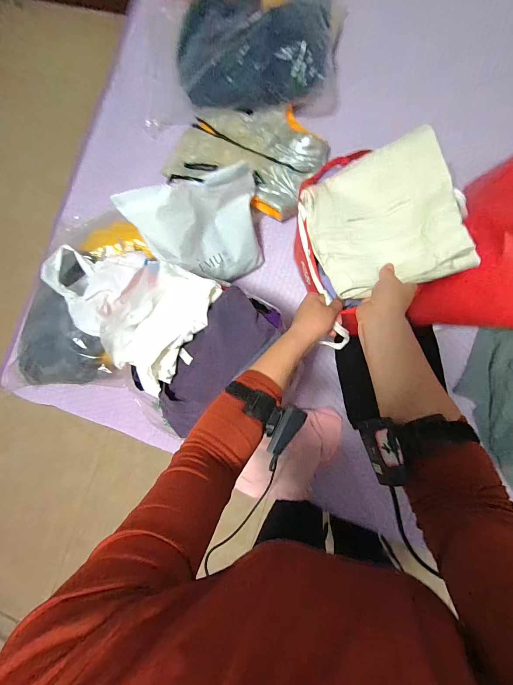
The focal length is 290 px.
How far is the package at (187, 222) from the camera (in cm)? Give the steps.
Endpoints: (114, 207), (252, 173)
Real span ≈ 36.2 cm
Span in pixels = sqrt((252 - 114)^2 + (207 - 173)^2) = 142 px
Depth = focal length * real span / span in pixels = 290 * 36.2 / 142 = 73.9 cm
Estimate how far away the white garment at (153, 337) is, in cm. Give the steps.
Endpoints: (197, 276), (144, 392)
Real span ≈ 24.4 cm
Span in pixels = sqrt((197 - 144)^2 + (392 - 276)^2) = 128 px
Depth = focal length * real span / span in pixels = 290 * 24.4 / 128 = 55.3 cm
